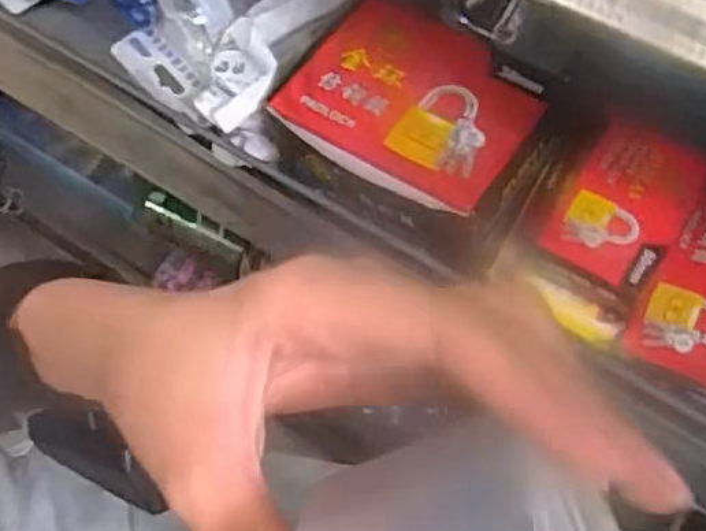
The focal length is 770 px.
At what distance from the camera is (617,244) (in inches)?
12.92

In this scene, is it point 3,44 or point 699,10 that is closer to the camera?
point 699,10

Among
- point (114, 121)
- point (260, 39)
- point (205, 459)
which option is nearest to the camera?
point (205, 459)

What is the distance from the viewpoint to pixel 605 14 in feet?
0.548

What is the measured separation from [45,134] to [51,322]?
24.09 inches

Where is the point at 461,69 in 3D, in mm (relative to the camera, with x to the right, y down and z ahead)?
(52, -92, 368)

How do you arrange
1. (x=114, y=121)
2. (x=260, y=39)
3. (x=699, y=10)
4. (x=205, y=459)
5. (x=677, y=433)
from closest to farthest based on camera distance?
1. (x=699, y=10)
2. (x=205, y=459)
3. (x=677, y=433)
4. (x=260, y=39)
5. (x=114, y=121)

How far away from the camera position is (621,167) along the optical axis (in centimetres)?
34.5

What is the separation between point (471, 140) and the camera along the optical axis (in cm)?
34.5

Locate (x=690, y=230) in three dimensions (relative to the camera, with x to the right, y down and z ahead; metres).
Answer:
(0.159, -0.017, 0.357)

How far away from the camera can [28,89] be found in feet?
1.693

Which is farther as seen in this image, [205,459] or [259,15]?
[259,15]

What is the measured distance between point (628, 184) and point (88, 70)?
0.322 meters

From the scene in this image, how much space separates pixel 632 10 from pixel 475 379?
85 mm

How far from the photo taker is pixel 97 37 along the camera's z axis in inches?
19.54

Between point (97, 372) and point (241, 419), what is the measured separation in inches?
2.44

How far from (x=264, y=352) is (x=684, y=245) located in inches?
9.79

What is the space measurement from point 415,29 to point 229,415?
10.37 inches

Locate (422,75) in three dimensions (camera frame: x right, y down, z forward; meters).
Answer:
(0.033, -0.089, 0.369)

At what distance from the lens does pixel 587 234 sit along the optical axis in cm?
33.3

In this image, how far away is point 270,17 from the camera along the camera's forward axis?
0.405 metres

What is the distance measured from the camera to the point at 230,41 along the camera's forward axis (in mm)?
402

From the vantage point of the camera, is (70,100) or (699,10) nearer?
(699,10)
